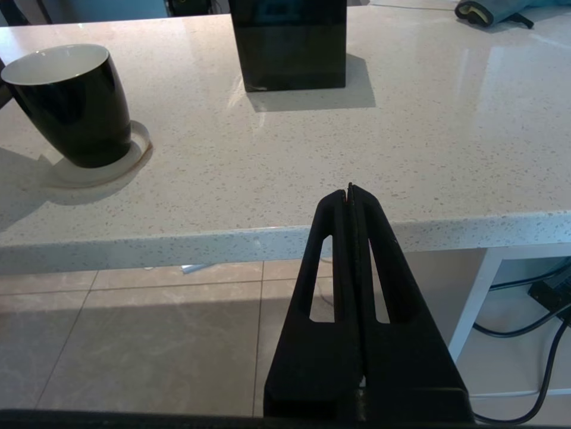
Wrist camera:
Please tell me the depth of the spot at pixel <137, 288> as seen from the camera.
about 1243 millimetres
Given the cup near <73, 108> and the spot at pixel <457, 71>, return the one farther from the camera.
the spot at pixel <457, 71>
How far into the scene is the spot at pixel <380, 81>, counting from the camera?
about 472 millimetres
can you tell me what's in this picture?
a black gripper is pointing toward a pale speckled countertop with a dark cup with a white inside on a small white saucer or coaster and a dark boxy object, with a tiled floor below and some black cables off to the right.
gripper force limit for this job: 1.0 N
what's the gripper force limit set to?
the gripper force limit is set to 1.0 N.
